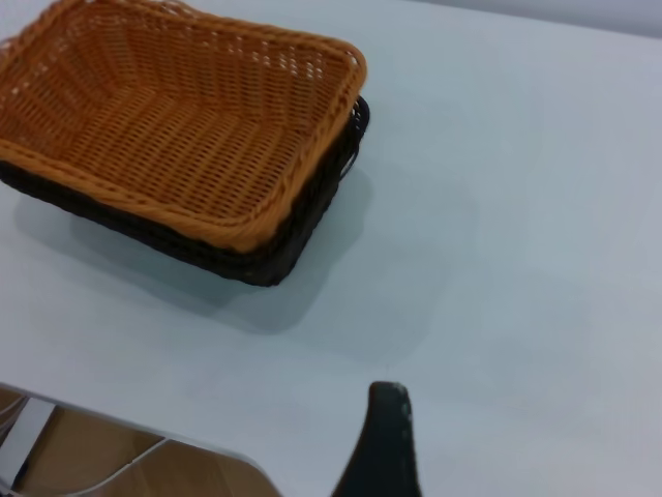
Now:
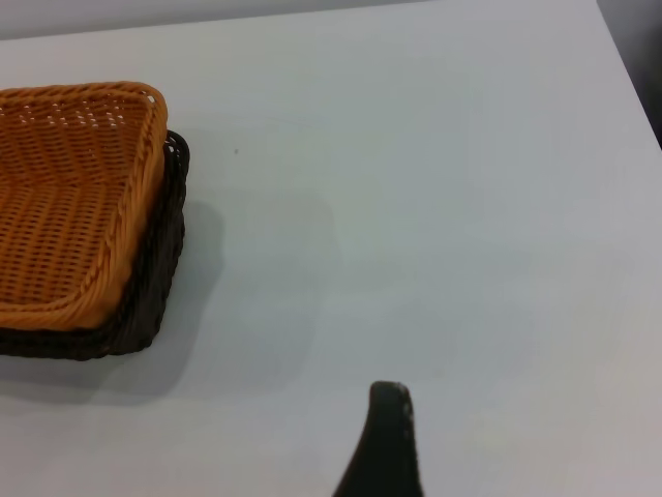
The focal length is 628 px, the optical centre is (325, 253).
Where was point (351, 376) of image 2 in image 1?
[456, 375]
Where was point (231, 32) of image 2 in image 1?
[433, 16]
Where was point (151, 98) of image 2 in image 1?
[354, 60]
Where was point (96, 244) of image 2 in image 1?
[262, 180]
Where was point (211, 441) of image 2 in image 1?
[310, 389]
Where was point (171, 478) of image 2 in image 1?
[265, 408]
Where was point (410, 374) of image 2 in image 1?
[515, 393]
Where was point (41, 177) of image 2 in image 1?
[228, 105]
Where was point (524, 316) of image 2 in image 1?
[650, 376]
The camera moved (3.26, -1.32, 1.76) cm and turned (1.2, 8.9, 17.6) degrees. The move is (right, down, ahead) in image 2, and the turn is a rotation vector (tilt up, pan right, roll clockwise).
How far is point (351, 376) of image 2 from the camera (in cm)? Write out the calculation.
Same point in image 1: (456, 375)
Lens distortion: small
With the camera's turn undone = (456, 375) rotated by (-1.2, -8.9, -17.6) degrees = (390, 356)
Parallax in x = 390 - 351 = 39 px
Pixels from centre = 390 - 325 = 65 px
Depth = (focal length · move right - pixels from centre · move ahead) / parallax = (628 · 3.26 - 65 · 1.76) / 39 = (2047.28 - 114.4) / 39 = 1932.88 / 39 = 49.6 cm
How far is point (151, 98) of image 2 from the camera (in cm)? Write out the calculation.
Same point in image 1: (354, 60)
Lens distortion: small
With the camera's turn undone = (354, 60) rotated by (-1.2, -8.9, -17.6) degrees = (199, 87)
Parallax in x = 199 - 151 = 48 px
Pixels from centre = 199 - 325 = -126 px
Depth = (focal length · move right - pixels from centre · move ahead) / parallax = (628 · 3.26 - (-126) · 1.76) / 48 = (2047.28 - (-221.76)) / 48 = 2269.04 / 48 = 47.3 cm
